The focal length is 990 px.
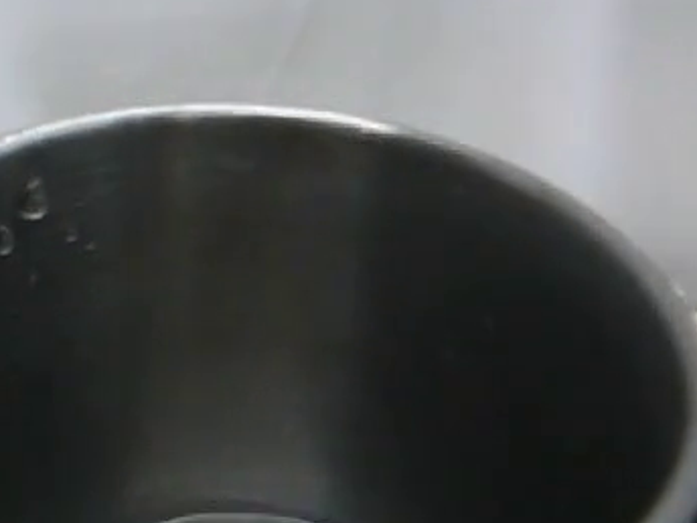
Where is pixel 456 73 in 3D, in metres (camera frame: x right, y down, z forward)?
(0.032, -0.055, 0.295)

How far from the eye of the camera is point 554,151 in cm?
32.4

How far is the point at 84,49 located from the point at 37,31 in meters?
0.01

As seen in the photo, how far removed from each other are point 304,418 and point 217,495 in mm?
17

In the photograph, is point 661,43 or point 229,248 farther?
point 661,43

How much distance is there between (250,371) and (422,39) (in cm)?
16.9

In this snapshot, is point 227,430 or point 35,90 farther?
point 35,90

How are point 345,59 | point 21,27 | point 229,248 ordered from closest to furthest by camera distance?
point 229,248, point 21,27, point 345,59

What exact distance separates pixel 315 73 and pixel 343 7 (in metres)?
0.02

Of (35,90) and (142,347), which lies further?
(35,90)

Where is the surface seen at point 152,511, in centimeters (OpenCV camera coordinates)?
(-2.8, 3.5, 14.2)

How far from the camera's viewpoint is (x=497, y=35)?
0.965ft

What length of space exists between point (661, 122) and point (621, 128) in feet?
0.05

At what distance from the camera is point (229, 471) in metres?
0.14

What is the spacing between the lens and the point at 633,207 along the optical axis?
34.8cm

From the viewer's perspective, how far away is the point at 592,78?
31.6cm

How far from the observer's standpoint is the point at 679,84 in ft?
1.08

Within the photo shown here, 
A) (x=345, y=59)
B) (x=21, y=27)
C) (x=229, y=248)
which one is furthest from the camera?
(x=345, y=59)

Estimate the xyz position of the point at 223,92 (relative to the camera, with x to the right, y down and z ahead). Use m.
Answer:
(-0.034, -0.046, 0.268)

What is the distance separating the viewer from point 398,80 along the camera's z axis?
0.29 metres

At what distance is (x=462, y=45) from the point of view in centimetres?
29.1

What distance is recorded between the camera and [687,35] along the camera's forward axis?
0.32 metres

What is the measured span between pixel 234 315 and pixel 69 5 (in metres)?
0.13
